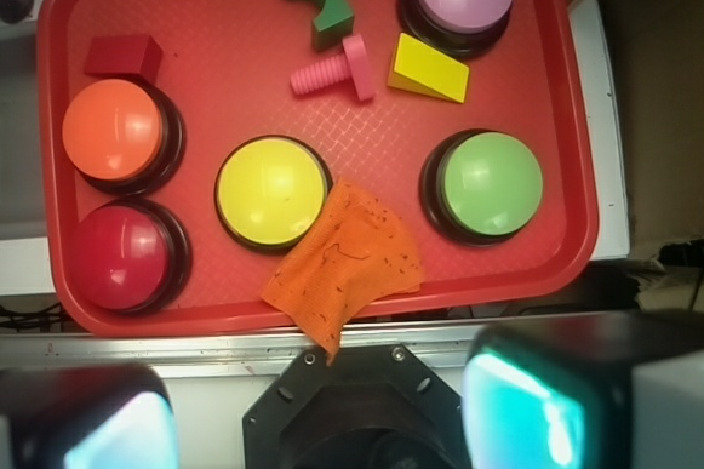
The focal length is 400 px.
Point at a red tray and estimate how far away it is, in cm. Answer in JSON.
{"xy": [223, 81], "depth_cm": 30.6}
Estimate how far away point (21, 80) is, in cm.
31.3
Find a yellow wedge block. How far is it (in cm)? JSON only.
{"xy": [425, 72], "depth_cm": 28.9}
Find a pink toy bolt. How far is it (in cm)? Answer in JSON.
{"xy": [333, 72], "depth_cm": 28.6}
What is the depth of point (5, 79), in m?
0.31
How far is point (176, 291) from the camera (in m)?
0.29
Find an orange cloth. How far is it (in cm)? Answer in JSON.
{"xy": [344, 267], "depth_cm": 26.6}
